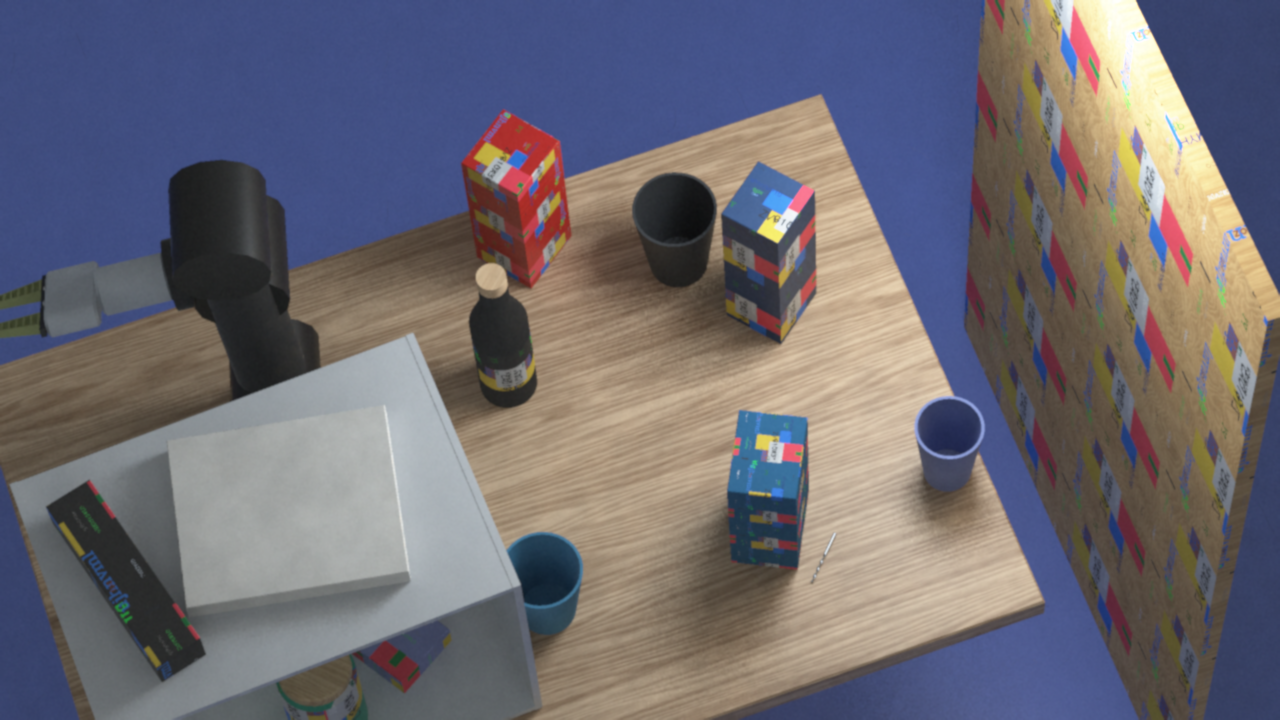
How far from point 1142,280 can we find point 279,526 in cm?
90.3

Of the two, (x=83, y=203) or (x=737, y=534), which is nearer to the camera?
(x=737, y=534)

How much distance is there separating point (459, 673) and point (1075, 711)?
0.984m

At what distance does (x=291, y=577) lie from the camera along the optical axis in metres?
3.709

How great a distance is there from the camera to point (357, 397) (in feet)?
12.520

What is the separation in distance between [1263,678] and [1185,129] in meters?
1.200

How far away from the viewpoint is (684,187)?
4.142 meters

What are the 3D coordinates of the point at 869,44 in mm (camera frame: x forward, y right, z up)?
(5121, 293, 403)

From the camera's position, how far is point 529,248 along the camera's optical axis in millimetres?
4133

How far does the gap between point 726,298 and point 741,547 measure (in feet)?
0.929

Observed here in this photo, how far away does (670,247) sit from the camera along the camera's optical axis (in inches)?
161.01

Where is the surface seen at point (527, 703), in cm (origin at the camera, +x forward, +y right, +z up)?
(398.0, -11.2, -34.1)

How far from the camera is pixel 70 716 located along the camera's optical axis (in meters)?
4.749

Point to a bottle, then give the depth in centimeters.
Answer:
(501, 341), 401.2 centimeters

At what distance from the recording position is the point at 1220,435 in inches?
152.88

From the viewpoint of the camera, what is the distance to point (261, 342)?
3.897 m

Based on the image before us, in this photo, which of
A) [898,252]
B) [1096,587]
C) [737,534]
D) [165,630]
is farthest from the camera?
[898,252]

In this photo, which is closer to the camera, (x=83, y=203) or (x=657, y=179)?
(x=657, y=179)
